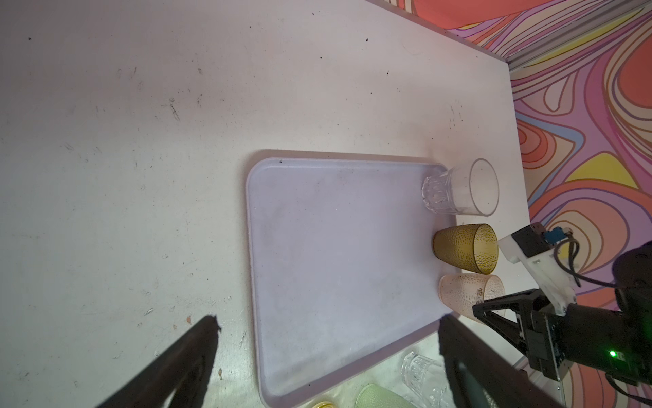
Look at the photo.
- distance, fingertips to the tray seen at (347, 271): 23 cm
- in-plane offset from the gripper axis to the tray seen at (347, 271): 3 cm to the right, then 14 cm down
